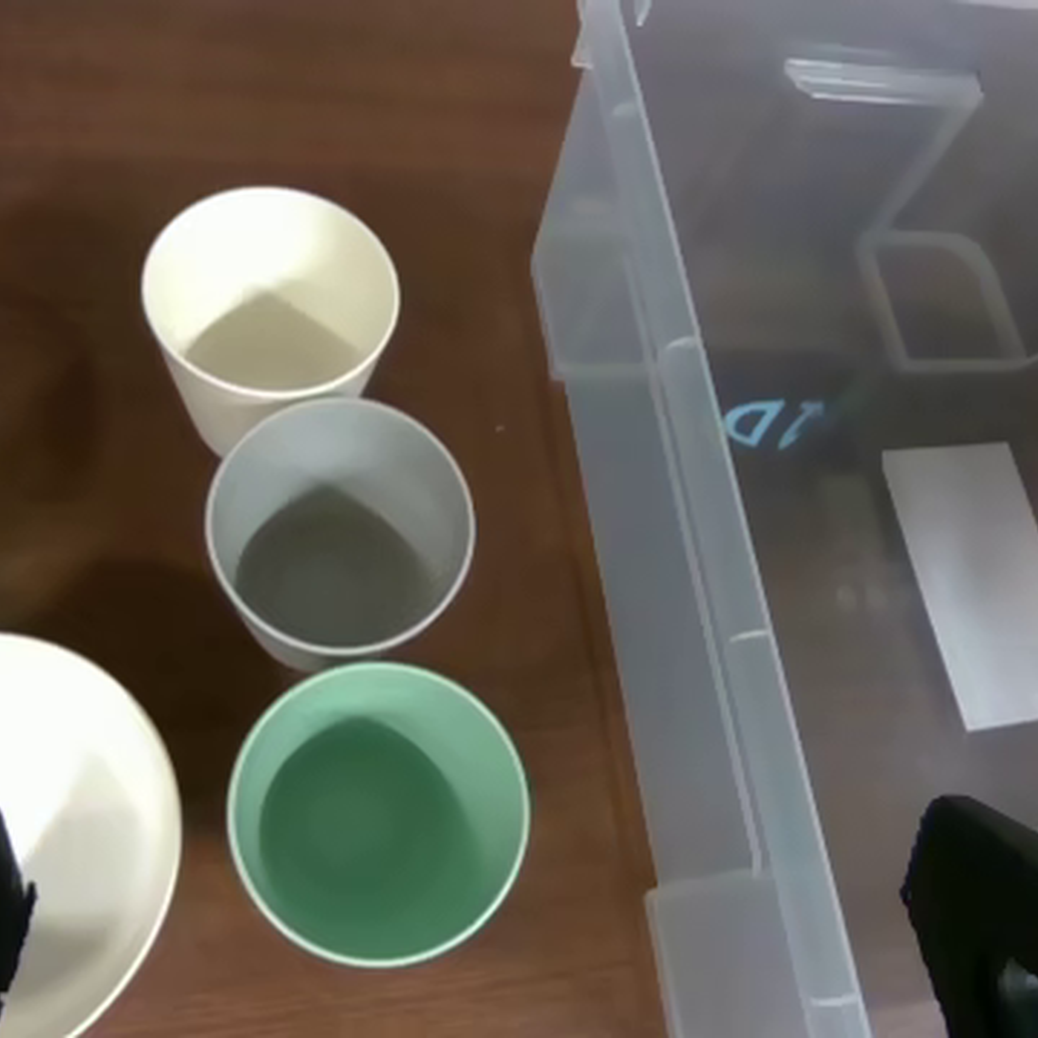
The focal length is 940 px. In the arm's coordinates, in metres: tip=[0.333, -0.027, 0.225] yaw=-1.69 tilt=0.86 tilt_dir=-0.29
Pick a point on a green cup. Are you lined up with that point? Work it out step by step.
Green cup: at (379, 797)
Where the gripper would land if lowered straight down: (333, 888)
Offset right in the image: about 0.014 m
Offset up in the image: about 0.029 m
Image right, in the arm's axes = (cos(yaw), sin(yaw)) = (cos(-1.69), sin(-1.69)) = (-0.119, -0.993)
Image up, in the arm's axes = (-sin(yaw), cos(yaw)) = (0.993, -0.119)
Move = offset right * image right + offset up * image up = 0.014 * (-0.119, -0.993) + 0.029 * (0.993, -0.119) = (0.027, -0.017) m
Goal = tip + move = (0.333, -0.027) + (0.027, -0.017) = (0.360, -0.044) m
Length of the move = sqrt(0.027^2 + (-0.017)^2) = 0.032 m
Lined up (within 0.02 m)? 0.032 >= 0.02, so no
